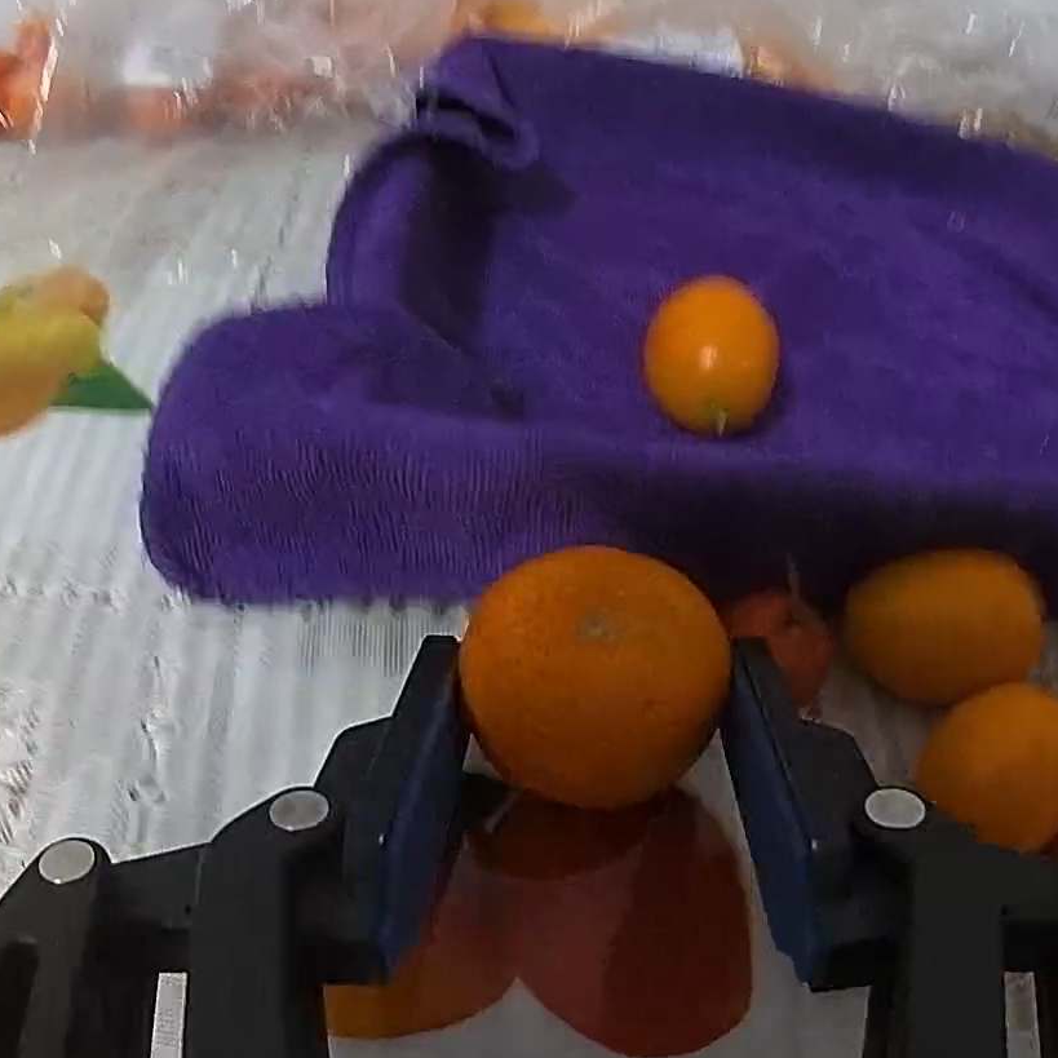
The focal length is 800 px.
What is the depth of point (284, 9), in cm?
23.0
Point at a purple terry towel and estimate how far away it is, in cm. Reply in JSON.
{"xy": [975, 310], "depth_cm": 25.1}
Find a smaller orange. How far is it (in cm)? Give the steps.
Location: (709, 350)
Edges: (643, 356), (779, 356)
Apparent size = 779 - 643 = 136 px
Physical size ≈ 3.1 cm
Distance = focal length × physical size / apparent size = 800 × 3.1 / 136 = 18.2 cm
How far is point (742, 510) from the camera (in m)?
0.137
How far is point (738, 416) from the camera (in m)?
0.174
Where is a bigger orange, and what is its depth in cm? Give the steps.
Location: (594, 659)
Edges: (467, 629), (713, 721)
Apparent size = √((713 - 467)² + (721 - 629)²) = 263 px
Physical size ≈ 3.7 cm
Distance = focal length × physical size / apparent size = 800 × 3.7 / 263 = 11.3 cm
